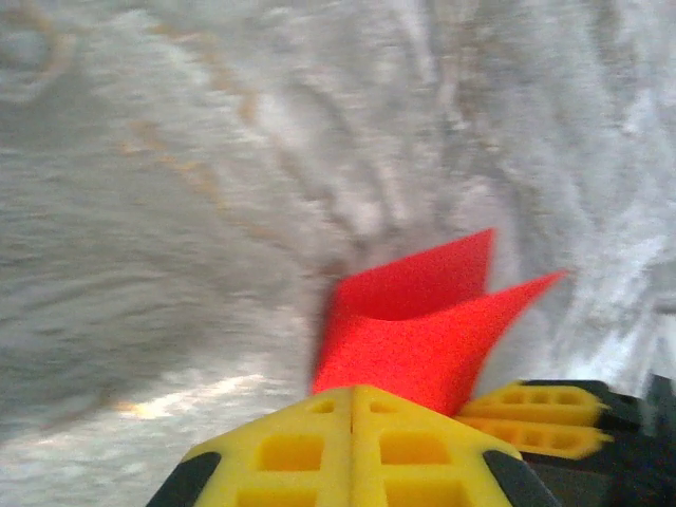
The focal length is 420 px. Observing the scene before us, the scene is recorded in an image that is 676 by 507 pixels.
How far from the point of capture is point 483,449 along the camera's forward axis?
0.06 m

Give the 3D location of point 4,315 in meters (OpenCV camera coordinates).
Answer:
(-0.058, 0.010, 0.070)

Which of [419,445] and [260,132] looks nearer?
[419,445]

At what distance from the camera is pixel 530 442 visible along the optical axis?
6.65 inches

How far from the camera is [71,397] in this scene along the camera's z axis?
0.265 ft

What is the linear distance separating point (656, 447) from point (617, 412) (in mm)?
22

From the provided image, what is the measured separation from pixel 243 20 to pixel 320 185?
4.1cm

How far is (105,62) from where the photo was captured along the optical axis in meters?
0.07

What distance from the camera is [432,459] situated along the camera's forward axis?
0.07 metres

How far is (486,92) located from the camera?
14.6cm

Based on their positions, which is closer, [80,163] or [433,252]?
[80,163]

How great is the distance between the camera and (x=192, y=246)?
89 millimetres

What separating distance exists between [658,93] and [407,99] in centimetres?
25.6

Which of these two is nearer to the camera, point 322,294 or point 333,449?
point 333,449

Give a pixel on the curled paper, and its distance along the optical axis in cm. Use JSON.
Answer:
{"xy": [417, 329], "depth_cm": 15.6}

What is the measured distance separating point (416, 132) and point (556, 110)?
97mm

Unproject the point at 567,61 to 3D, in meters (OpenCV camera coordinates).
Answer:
(0.099, -0.084, 0.180)

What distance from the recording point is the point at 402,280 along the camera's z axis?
0.14 meters
